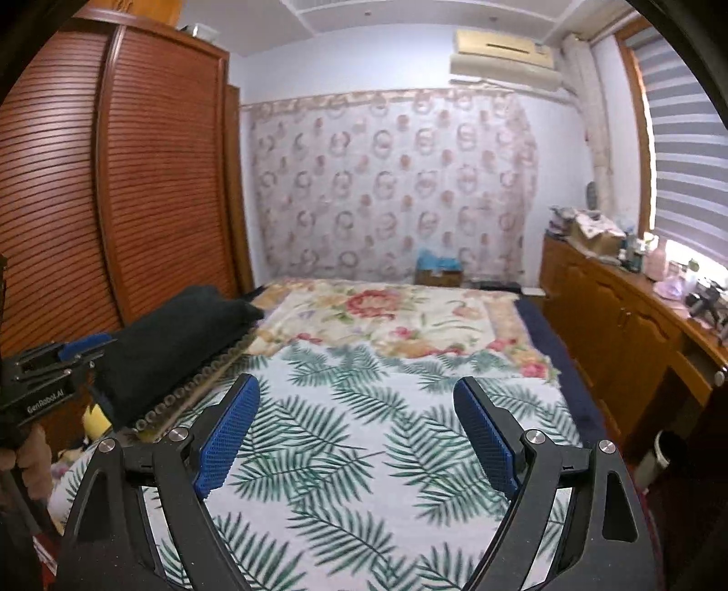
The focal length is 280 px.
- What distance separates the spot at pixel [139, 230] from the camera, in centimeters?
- 76.4 cm
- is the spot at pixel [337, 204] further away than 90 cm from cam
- yes
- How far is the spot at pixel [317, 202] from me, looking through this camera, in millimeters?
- 2076 mm
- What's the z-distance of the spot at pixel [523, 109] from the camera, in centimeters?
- 144.8 cm
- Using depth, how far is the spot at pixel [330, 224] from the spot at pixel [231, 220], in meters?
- 0.949 m
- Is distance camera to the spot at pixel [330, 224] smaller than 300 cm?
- yes
